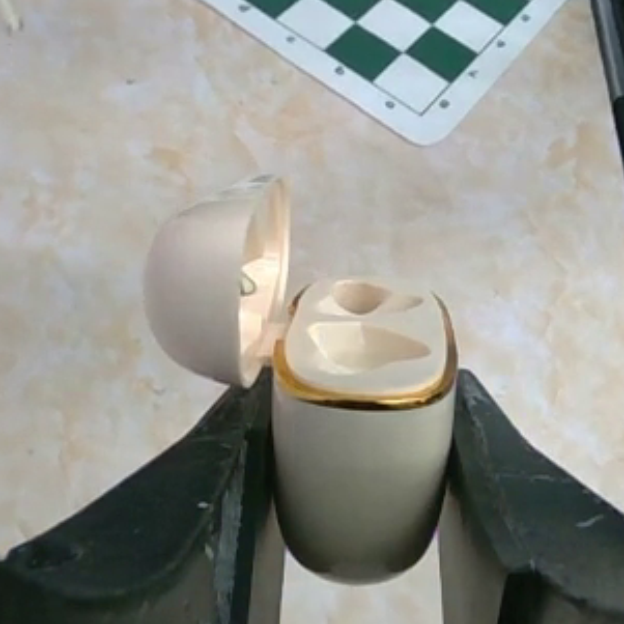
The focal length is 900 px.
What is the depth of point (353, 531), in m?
0.104
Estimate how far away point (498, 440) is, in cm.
10.7
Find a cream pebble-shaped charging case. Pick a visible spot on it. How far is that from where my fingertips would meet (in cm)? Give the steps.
Where the fingertips would meet: pixel (358, 392), depth ≈ 14.9 cm
Cream pebble-shaped charging case: pixel (353, 347), depth ≈ 10.8 cm
Forward = object depth - fingertip depth = 10.8 - 14.9 = -4.1 cm
Right of the fingertips ≈ -0.1 cm
Down from the fingertips ≈ -1.1 cm
Distance = √(forward² + right² + down²) = √((-4.1)² + (-0.1)² + (-1.1)²) = 4.2 cm
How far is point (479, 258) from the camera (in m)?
0.500
